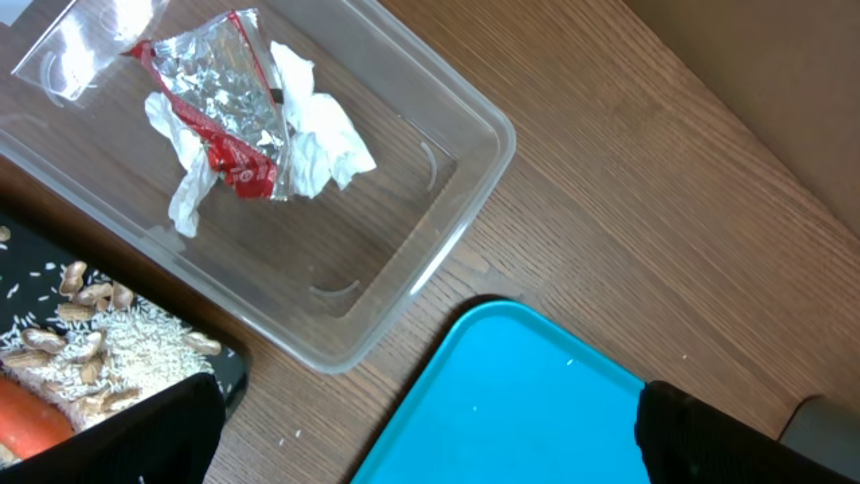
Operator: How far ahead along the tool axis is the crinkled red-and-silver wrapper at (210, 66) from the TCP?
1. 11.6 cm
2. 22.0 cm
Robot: 2
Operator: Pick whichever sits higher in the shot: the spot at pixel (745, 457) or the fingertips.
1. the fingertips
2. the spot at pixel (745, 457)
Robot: 1
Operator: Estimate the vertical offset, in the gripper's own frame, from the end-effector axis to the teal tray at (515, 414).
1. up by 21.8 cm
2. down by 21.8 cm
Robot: 2
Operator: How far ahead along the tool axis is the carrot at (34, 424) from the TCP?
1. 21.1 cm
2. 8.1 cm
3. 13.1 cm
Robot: 3
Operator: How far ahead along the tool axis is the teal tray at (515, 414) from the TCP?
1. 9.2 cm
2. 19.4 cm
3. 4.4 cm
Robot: 2
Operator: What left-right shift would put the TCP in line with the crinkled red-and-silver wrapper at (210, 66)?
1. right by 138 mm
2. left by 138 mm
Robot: 2
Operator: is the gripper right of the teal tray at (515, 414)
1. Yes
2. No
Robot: 2
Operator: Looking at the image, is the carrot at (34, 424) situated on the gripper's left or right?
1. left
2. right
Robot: 1
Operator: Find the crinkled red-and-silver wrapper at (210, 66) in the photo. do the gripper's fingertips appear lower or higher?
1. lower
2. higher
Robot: 1
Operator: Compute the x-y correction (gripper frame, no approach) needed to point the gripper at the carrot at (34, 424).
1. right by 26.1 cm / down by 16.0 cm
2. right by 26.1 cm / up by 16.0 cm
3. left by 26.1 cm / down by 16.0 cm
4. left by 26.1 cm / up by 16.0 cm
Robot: 3
